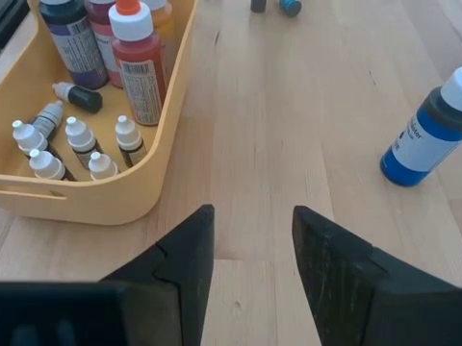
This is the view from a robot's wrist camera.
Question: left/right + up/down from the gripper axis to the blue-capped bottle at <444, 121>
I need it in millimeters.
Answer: 122 mm right, then 18 mm up.

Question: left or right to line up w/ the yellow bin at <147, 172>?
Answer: Left.

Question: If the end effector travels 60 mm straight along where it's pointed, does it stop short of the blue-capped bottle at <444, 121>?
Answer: Yes.

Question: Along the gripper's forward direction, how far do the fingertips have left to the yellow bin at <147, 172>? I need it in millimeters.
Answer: Around 62 mm.

